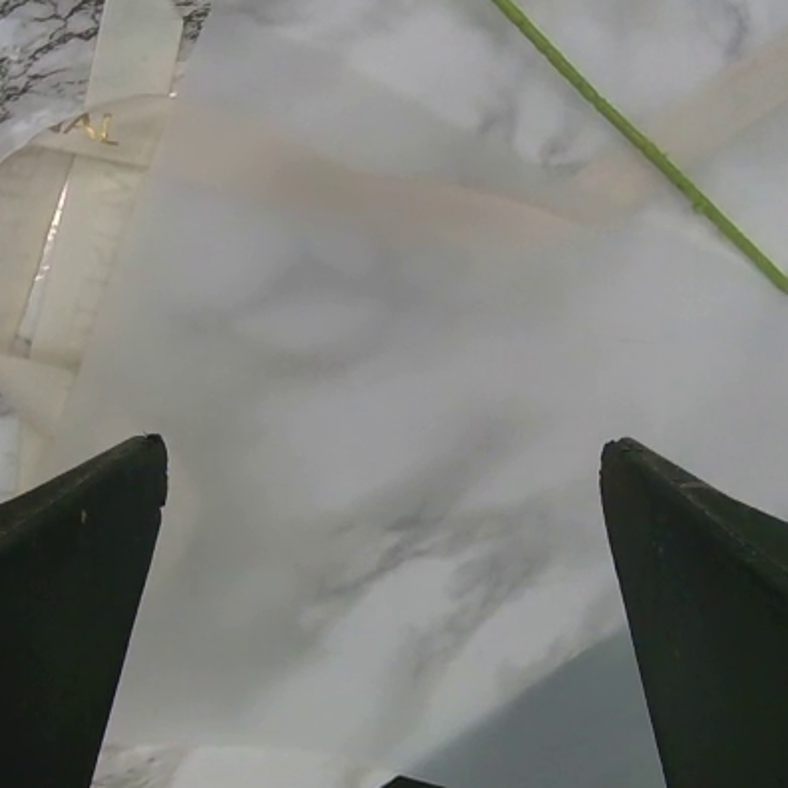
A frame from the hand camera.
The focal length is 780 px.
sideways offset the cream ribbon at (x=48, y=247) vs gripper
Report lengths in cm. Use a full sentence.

Measured sideways from the fingers, the position of the cream ribbon at (x=48, y=247) is 11.5 centimeters left.

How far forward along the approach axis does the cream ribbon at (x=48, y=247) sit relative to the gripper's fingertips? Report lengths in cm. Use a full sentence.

The cream ribbon at (x=48, y=247) lies ahead of the gripper tips, along the gripper axis, by 11.2 centimeters.

